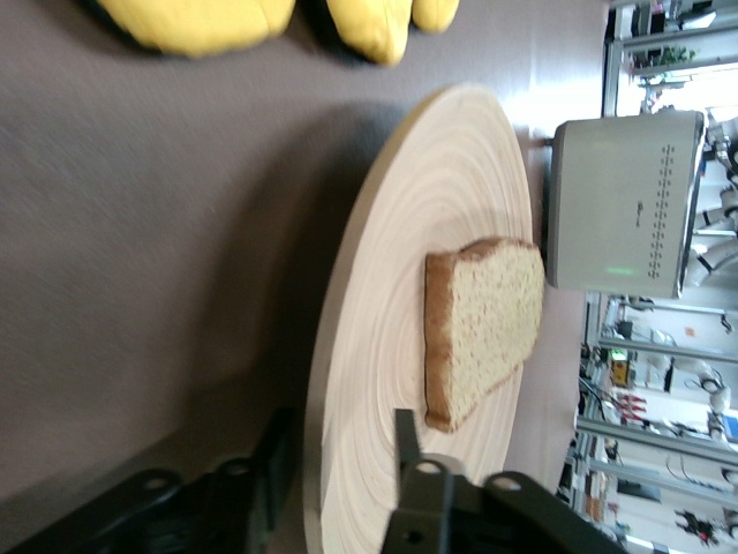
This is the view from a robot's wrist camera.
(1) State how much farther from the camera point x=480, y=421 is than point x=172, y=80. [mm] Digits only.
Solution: 222
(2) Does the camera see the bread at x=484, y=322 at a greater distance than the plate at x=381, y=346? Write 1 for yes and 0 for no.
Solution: 1
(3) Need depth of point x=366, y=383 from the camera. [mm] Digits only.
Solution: 216
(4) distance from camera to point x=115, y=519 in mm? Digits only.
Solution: 98
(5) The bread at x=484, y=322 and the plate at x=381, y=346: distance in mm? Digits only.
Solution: 105
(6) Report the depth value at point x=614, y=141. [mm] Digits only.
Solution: 575
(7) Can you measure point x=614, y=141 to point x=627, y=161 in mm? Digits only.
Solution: 31
